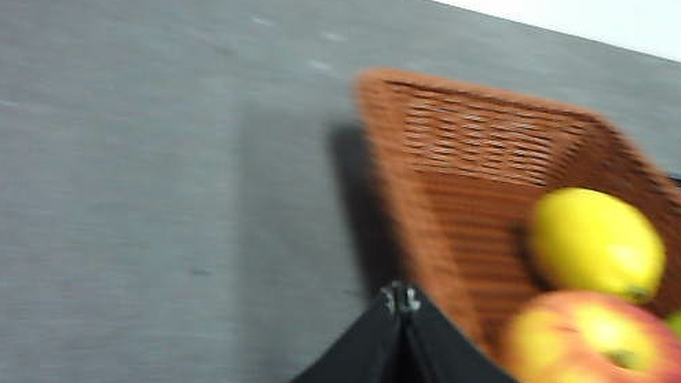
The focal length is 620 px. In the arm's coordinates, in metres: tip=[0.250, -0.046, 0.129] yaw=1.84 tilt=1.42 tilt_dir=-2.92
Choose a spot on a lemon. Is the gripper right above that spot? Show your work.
Lemon: at (595, 244)
Spot straight below the gripper: below the image
Error right in the image ≈ 0.118 m
Error up in the image ≈ 0.151 m
Image right, in the arm's axes = (cos(yaw), sin(yaw)) = (cos(1.84), sin(1.84)) = (-0.266, 0.964)
Image up, in the arm's axes = (-sin(yaw), cos(yaw)) = (-0.964, -0.266)
Move = error right · image right + error up · image up = 0.118 · (-0.266, 0.964) + 0.151 · (-0.964, -0.266) = (-0.177, 0.074) m
Goal = tip + move = (0.250, -0.046) + (-0.177, 0.074) = (0.073, 0.028) m
Length of the move = √((-0.177)² + 0.074²) = 0.192 m
Lined up (within 0.02 m)? 0.192 ≥ 0.02, so no
